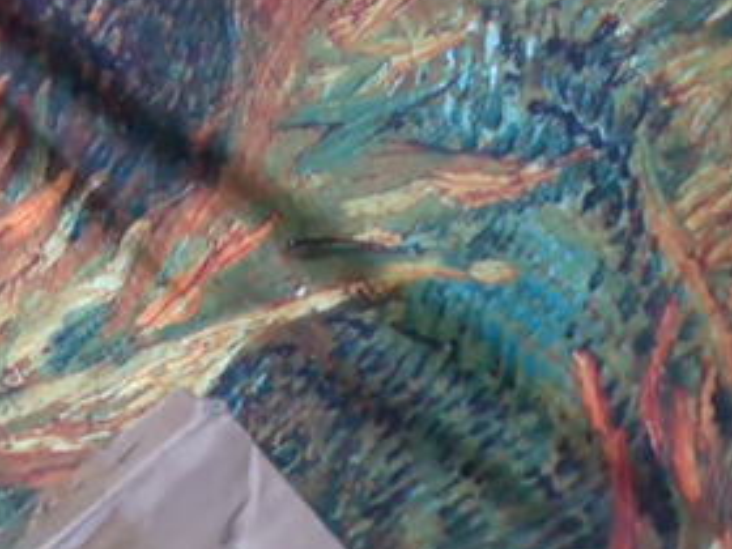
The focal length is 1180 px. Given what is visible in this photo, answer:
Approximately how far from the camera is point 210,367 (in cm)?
40.4

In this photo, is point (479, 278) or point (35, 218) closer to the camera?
point (35, 218)

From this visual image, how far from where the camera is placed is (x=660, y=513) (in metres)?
0.43

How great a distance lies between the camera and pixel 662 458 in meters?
0.43

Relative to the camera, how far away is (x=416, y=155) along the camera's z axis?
42.3cm

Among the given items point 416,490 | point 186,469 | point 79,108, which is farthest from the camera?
point 416,490

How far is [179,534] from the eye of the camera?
24.0 cm

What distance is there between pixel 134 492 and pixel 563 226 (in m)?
0.23

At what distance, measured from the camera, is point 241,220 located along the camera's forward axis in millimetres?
397

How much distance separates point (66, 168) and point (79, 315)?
50mm

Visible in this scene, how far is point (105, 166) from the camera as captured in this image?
0.39m

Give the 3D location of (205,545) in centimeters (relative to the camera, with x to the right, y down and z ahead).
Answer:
(-3.3, 5.6, 24.1)

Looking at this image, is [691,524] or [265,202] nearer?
[265,202]

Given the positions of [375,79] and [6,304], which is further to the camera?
[375,79]

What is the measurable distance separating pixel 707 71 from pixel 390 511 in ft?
0.64

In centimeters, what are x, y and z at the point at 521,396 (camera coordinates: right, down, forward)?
(5.4, 4.3, 42.1)

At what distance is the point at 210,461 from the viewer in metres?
0.24

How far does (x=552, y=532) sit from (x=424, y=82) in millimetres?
164

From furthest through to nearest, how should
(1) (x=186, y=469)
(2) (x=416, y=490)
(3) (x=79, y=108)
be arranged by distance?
(2) (x=416, y=490), (3) (x=79, y=108), (1) (x=186, y=469)

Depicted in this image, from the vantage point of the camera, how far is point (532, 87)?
0.43m

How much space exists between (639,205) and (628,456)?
8.9 centimetres

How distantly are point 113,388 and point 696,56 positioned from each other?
0.24 m

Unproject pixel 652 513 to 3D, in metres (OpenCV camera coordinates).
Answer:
(0.100, 0.085, 0.432)
